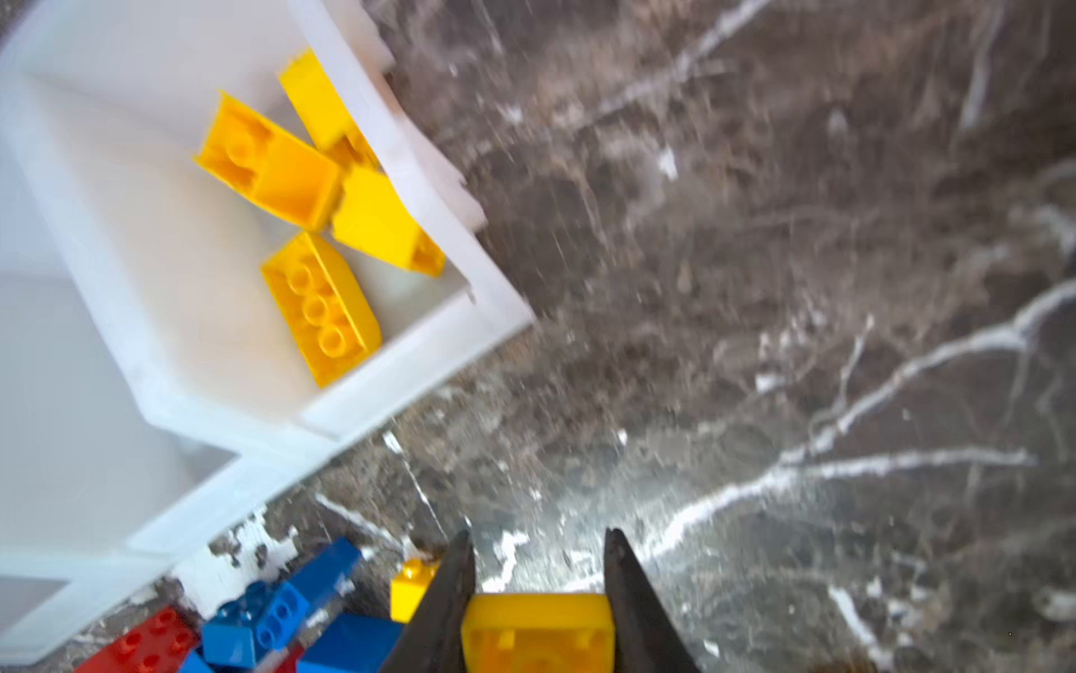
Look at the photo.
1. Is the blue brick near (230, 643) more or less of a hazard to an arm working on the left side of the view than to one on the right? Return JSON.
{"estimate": "more"}
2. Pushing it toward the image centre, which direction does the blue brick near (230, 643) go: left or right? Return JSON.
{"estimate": "right"}
